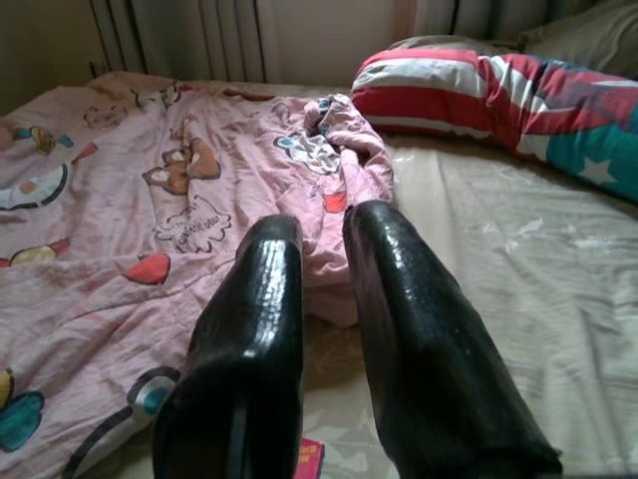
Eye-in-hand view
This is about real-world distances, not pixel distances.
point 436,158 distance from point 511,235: 28.9 centimeters.
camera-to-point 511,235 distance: 69.6 centimeters.
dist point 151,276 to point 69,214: 31.3 centimeters.
